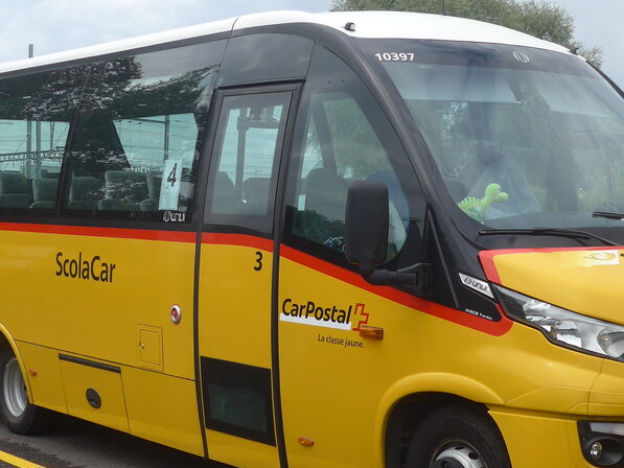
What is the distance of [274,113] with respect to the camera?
625 centimetres

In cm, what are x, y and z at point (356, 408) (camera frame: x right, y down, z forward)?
(22, 87, 551)

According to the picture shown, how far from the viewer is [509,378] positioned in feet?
15.7

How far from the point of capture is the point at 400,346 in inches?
207

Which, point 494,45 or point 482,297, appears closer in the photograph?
point 482,297

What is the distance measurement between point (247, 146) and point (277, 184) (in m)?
0.41

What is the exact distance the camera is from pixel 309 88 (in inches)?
239

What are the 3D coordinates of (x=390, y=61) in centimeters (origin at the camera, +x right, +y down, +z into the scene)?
(41, -89, 577)

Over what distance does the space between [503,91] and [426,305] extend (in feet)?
4.47

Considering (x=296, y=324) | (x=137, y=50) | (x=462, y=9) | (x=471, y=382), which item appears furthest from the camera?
(x=462, y=9)

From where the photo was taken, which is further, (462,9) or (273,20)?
(462,9)

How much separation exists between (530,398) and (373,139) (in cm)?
159

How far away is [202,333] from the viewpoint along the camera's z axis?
646 centimetres

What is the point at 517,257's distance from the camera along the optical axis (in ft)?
16.2

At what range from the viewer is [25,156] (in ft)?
28.1

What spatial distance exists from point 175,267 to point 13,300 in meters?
2.32

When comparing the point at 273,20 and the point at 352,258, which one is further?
the point at 273,20

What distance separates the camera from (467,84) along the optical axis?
19.1 feet

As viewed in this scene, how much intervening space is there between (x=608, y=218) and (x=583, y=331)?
0.94m

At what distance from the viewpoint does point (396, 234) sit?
5.34m

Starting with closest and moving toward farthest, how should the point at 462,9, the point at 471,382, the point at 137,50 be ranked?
the point at 471,382 < the point at 137,50 < the point at 462,9

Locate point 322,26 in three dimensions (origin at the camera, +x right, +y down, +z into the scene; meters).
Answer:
(0.06, -1.13, 6.09)

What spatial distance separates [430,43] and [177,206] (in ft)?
6.10
